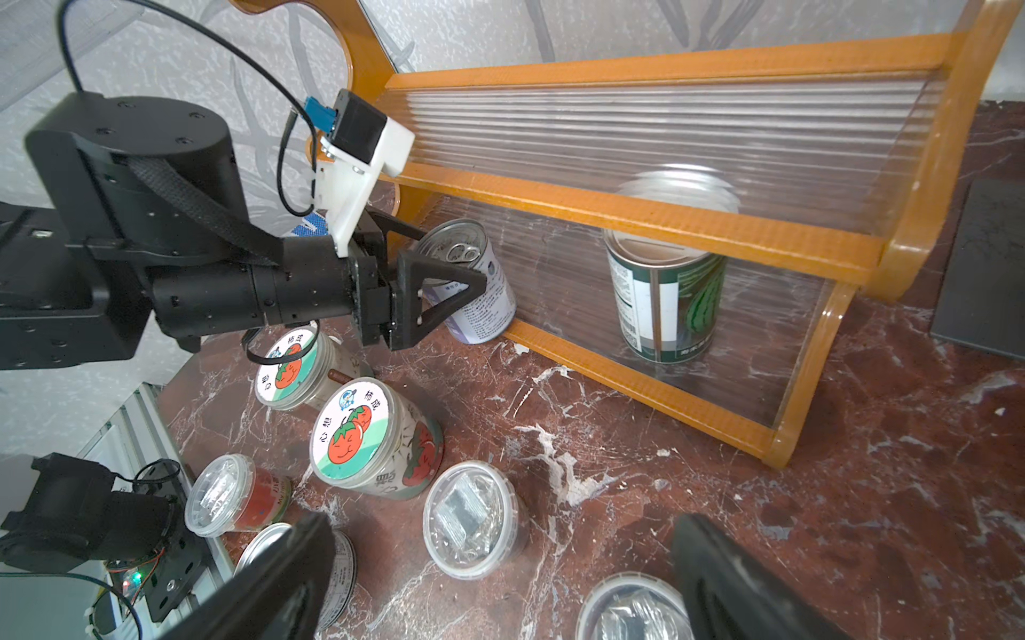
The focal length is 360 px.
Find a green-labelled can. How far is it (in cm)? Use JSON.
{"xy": [667, 278], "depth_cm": 21.1}
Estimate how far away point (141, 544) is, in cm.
39.6
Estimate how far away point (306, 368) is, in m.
0.354
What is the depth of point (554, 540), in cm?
28.0
